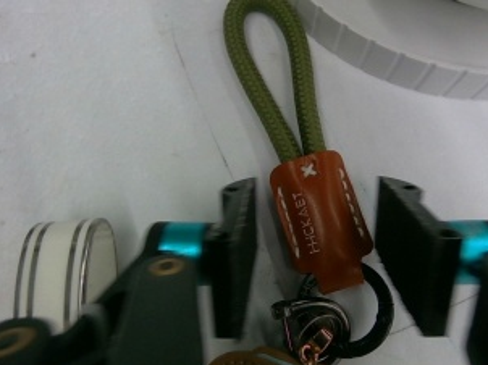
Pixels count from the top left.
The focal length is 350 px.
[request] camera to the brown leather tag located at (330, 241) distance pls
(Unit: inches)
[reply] Roughly 3.9 in.
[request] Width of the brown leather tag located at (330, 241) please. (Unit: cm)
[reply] My estimate is 2.2 cm.
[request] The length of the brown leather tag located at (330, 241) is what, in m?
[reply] I'd say 0.039 m.
